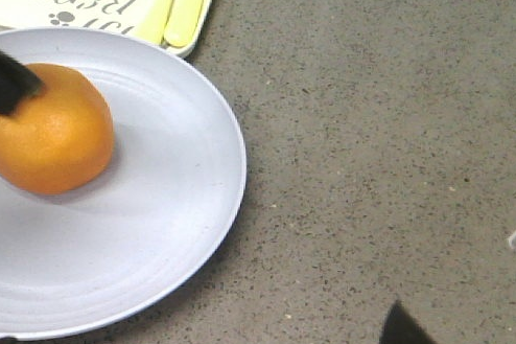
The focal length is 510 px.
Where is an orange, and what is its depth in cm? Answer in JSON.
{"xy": [50, 136], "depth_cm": 26.7}
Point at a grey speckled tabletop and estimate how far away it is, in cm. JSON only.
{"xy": [362, 199], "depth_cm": 32.5}
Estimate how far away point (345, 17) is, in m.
0.432
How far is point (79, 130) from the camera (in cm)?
27.3
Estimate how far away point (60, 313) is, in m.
0.261
